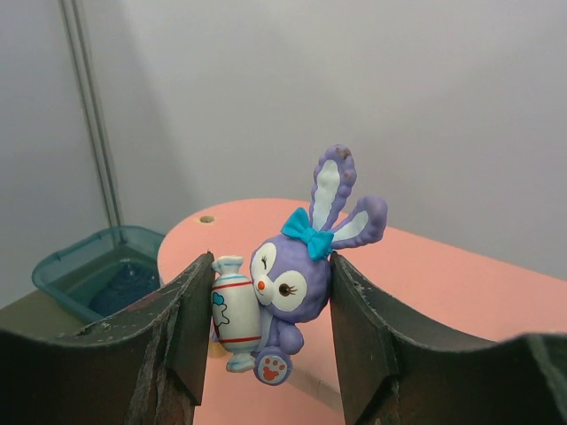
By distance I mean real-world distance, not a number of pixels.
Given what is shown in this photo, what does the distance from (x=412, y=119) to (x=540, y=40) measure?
15.9 centimetres

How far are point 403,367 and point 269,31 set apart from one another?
1.871 ft

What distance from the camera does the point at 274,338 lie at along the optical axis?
130mm

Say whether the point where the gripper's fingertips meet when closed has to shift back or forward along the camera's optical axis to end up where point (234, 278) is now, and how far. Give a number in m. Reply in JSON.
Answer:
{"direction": "back", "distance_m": 0.020}

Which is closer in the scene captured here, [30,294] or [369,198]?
[369,198]

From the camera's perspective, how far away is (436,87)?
452 millimetres

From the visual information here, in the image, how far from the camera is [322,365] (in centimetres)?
18.2

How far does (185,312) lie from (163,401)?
0.081 ft

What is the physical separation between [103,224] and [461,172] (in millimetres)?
843

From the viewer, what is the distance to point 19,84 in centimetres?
66.0

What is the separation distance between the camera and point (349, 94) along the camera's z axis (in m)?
0.51

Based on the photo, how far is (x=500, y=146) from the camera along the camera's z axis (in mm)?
442

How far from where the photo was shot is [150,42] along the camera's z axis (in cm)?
65.3

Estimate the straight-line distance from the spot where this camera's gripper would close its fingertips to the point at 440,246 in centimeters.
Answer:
19.8

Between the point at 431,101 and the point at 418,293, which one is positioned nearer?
the point at 418,293

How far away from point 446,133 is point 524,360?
0.49 metres

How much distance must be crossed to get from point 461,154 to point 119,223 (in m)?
0.83

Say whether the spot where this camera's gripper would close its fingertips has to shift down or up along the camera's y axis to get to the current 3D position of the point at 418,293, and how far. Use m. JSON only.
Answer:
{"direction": "down", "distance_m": 0.033}

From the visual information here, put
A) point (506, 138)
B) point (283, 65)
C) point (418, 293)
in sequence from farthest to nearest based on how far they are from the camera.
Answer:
1. point (283, 65)
2. point (506, 138)
3. point (418, 293)

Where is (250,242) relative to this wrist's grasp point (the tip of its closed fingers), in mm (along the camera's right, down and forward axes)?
(-23, 2, 136)

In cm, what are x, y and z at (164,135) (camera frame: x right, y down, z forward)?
(-25.1, -17.0, 73.0)

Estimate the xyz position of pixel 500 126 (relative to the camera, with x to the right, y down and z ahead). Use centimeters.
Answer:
(27.4, -11.3, 43.3)

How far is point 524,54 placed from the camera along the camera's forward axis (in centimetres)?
39.5

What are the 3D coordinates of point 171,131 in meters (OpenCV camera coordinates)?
(-0.231, -0.174, 0.716)

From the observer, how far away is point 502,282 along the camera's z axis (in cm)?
25.1

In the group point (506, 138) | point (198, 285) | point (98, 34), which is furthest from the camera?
point (98, 34)

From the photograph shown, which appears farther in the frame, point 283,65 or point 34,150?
point 34,150
